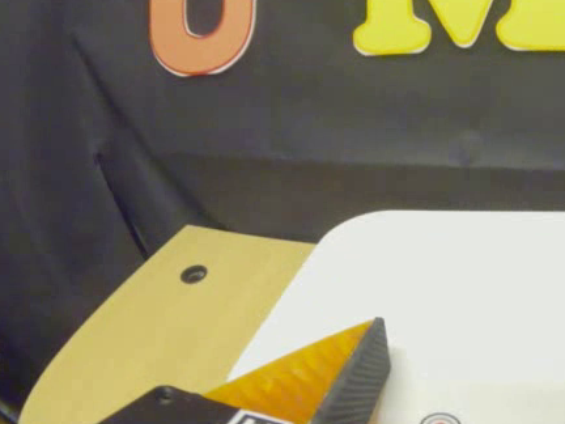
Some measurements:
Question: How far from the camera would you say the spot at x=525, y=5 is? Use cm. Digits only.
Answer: 38.3

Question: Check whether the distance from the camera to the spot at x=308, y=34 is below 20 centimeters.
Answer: no

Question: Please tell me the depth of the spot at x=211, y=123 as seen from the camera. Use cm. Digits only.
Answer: 75.7

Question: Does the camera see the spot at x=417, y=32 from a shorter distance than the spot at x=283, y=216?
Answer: yes

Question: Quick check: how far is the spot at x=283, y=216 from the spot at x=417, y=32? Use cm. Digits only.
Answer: 44.2

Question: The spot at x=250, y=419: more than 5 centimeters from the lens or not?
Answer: yes

